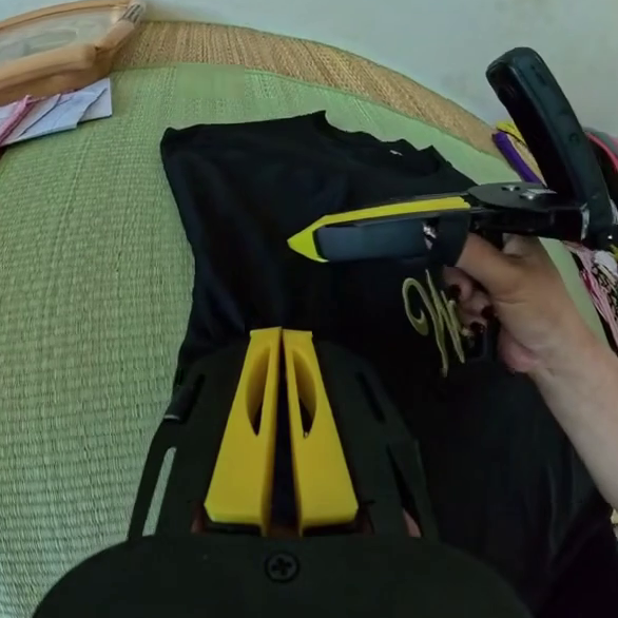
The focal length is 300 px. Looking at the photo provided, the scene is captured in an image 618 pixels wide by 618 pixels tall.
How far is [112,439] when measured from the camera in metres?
0.14

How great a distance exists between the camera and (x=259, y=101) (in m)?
0.35

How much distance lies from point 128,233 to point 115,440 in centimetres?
15.3

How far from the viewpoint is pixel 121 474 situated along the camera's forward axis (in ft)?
0.44

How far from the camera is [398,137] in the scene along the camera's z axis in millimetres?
452

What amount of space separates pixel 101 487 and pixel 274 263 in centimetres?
20.1

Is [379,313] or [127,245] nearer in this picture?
[127,245]

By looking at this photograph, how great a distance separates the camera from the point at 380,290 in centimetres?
27.1

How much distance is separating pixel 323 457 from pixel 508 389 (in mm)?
324

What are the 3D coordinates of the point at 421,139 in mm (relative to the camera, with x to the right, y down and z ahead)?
(211, -316, 490)

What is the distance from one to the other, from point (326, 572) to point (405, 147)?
19.88 inches

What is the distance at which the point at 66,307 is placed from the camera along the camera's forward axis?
0.16m

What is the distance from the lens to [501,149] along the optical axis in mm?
735

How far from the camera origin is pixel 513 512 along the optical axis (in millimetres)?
226

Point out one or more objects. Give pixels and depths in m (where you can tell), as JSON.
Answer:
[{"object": "wooden-framed case", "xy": [25, 44]}, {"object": "black short-sleeve shirt", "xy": [268, 187], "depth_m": 0.274}, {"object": "green straw mat", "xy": [57, 303], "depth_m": 0.159}]

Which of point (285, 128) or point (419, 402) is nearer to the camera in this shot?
point (419, 402)

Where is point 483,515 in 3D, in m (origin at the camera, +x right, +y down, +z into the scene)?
(0.173, 0.188, 0.212)
